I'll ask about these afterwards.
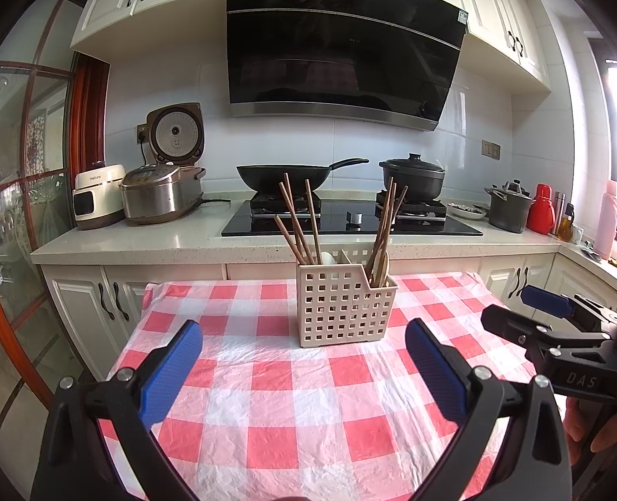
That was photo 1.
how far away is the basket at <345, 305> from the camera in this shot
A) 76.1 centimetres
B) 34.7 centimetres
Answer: B)
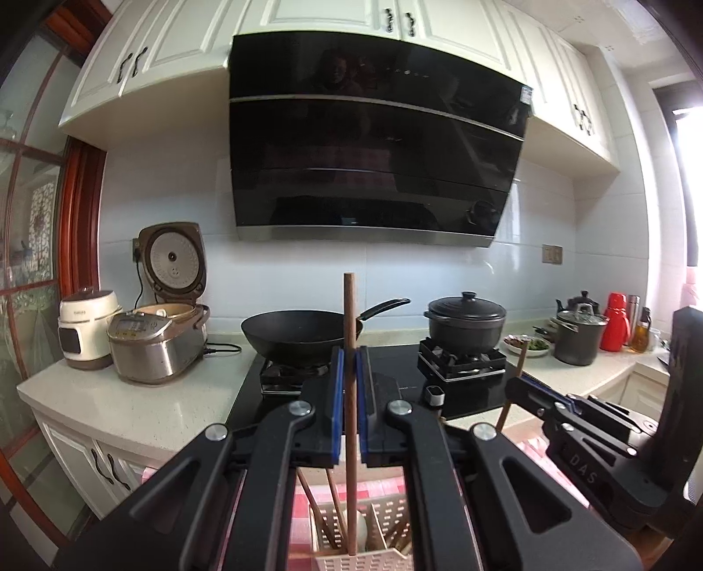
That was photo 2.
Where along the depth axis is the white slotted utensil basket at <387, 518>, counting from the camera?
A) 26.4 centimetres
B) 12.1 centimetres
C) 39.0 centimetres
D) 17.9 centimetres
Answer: A)
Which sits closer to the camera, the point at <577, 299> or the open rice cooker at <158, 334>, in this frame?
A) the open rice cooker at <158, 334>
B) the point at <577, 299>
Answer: A)
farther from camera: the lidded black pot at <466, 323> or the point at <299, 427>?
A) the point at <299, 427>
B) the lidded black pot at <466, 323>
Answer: B)
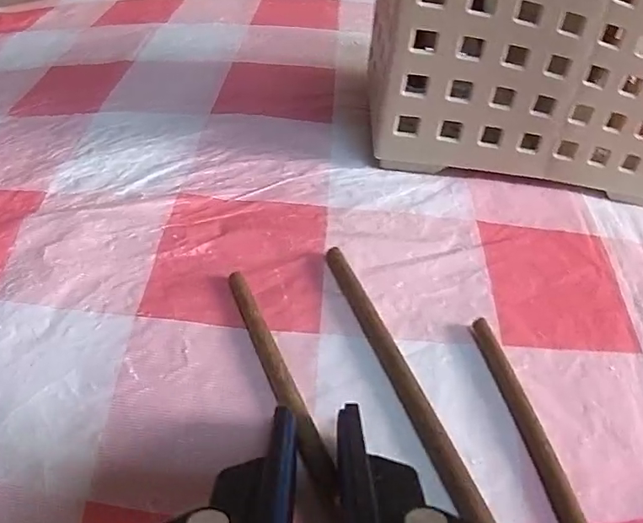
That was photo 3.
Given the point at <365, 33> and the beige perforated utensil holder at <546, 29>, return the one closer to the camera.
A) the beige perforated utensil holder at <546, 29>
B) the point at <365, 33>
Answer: A)
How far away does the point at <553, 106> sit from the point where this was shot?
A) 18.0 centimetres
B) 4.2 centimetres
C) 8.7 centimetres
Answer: A)
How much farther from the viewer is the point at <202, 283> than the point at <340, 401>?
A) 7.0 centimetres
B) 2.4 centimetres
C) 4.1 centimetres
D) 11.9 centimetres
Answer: B)
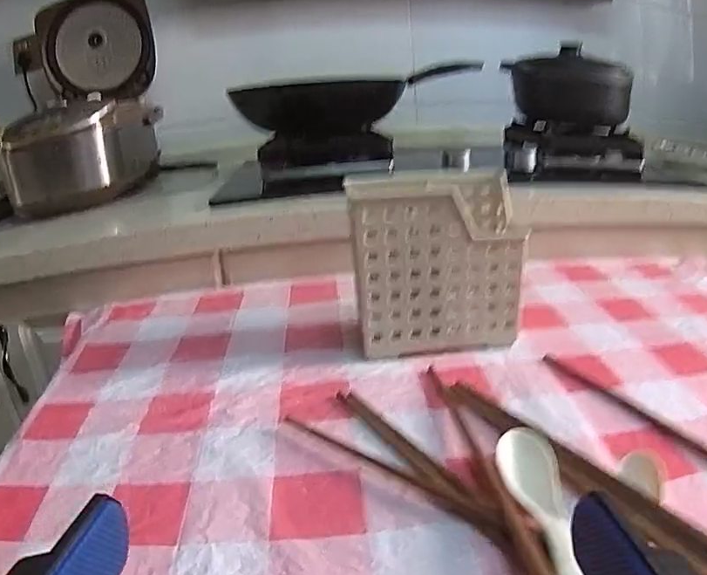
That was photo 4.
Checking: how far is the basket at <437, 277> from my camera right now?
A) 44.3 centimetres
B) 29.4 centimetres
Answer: A)
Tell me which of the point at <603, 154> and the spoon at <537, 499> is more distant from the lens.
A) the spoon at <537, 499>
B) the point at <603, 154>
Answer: B)
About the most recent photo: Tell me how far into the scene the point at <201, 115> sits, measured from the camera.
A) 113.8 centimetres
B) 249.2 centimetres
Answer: A)
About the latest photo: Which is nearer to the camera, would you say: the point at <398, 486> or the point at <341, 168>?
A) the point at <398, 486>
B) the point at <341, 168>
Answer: A)
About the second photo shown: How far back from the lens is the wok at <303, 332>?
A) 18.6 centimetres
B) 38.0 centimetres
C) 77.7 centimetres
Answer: C)
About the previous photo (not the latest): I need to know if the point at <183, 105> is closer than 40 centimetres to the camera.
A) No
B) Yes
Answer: B)
